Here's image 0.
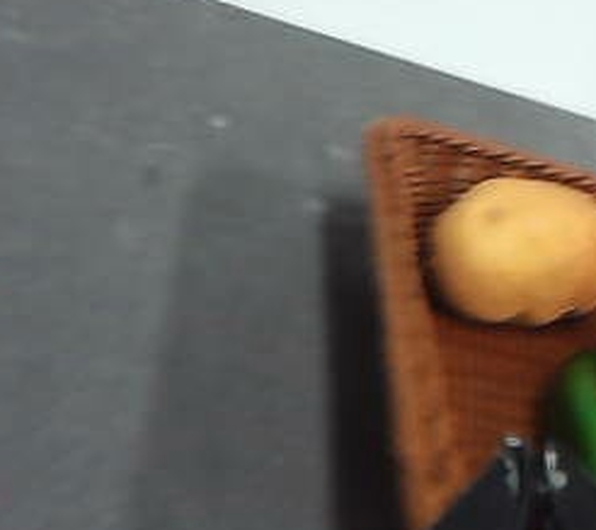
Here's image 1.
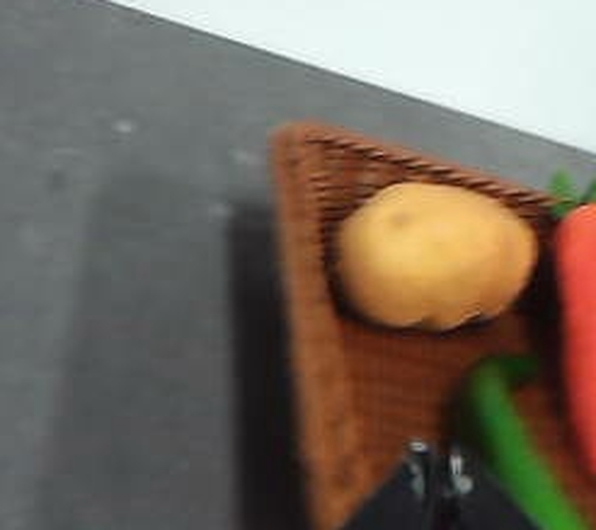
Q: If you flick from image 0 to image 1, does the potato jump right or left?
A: Left.
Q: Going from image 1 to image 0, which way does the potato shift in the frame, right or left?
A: Right.
